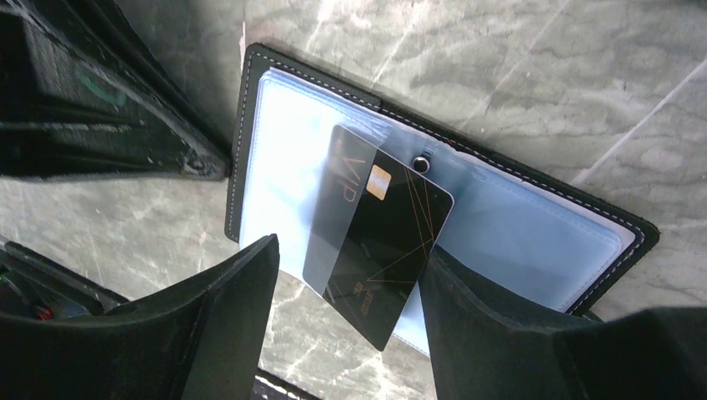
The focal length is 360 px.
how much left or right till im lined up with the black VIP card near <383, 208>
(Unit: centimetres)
1.5 right
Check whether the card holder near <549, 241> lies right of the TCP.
Yes
